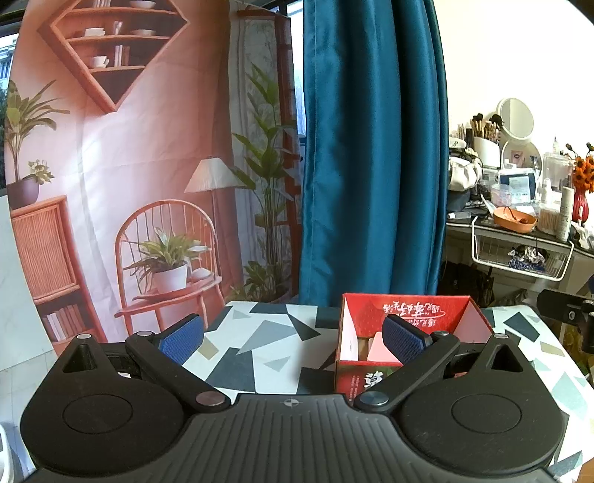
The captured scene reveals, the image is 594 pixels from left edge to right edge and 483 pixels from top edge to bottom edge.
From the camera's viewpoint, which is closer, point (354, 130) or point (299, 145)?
point (354, 130)

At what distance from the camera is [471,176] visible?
0.710 metres

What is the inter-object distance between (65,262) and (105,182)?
286mm

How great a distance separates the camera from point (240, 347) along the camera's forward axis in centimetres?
62.4

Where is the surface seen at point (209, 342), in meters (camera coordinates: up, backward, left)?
(-0.225, -0.639, 0.203)

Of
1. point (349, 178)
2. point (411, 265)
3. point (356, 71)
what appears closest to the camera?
point (356, 71)

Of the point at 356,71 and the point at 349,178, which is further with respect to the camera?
the point at 349,178

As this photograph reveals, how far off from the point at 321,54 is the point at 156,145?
2.022 feet

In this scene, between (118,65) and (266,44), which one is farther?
(266,44)

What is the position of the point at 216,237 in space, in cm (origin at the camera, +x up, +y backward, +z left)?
(5.5, -106.5, 29.6)

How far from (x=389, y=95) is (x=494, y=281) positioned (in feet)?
3.505

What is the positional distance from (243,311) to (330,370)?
33.4 cm

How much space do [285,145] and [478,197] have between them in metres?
0.867

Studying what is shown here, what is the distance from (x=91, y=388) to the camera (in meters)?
0.053

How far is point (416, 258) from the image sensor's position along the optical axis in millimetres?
699

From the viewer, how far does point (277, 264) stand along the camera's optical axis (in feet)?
4.342

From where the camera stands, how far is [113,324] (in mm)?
809

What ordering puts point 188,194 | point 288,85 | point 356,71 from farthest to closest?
point 288,85 > point 188,194 > point 356,71

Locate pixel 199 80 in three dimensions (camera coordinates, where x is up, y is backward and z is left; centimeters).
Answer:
(63.5, -84.9, 34.2)

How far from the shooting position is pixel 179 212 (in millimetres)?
930

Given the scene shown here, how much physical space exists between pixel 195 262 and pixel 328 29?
888 mm

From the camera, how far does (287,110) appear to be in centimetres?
119.6

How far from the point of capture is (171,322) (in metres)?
0.983
